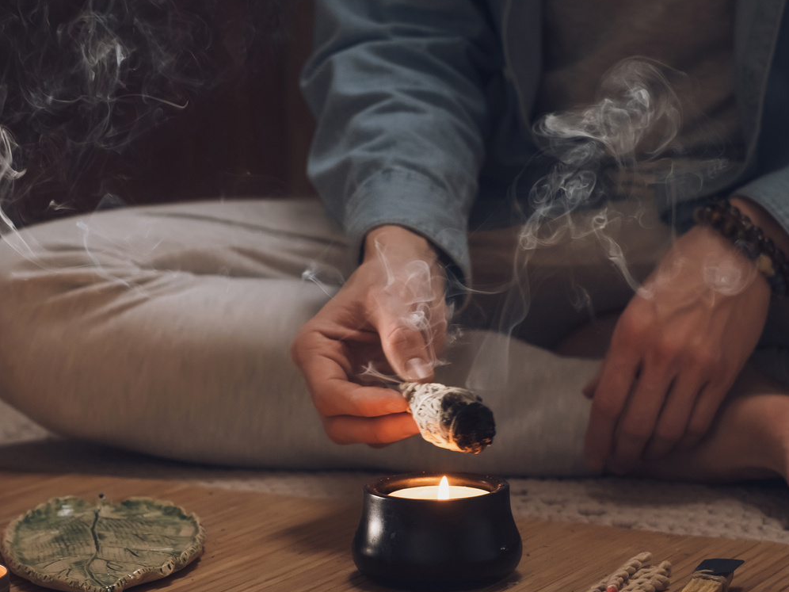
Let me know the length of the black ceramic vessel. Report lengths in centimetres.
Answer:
About 8.2 centimetres
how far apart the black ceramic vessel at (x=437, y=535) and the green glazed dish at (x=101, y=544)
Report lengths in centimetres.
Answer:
About 18.3 centimetres
